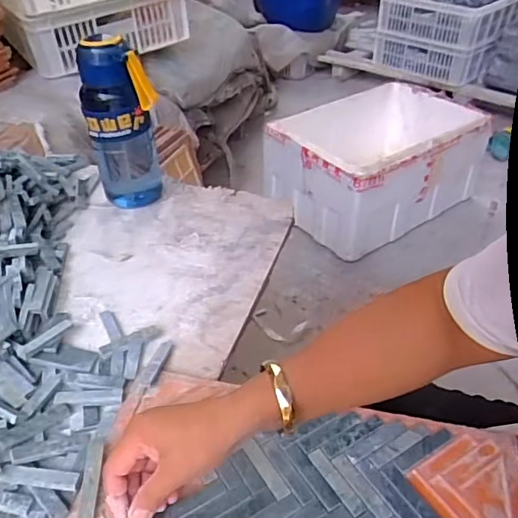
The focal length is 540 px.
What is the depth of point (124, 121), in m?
0.671
